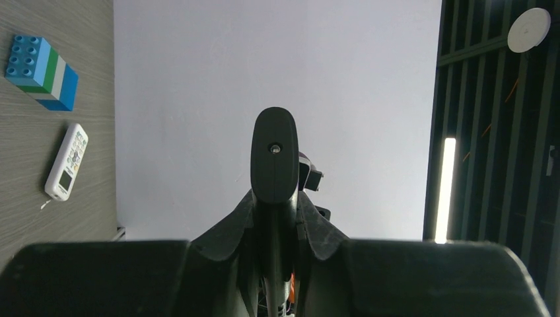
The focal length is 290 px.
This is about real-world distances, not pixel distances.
### Distance, pixel (539, 17) to pixel (409, 133)?
around 1450 millimeters

### Pixel (403, 222) closer than pixel (546, 166)? Return a boolean.
true

### Along the viewing direction, how far away is pixel (378, 113)?
around 869 millimeters

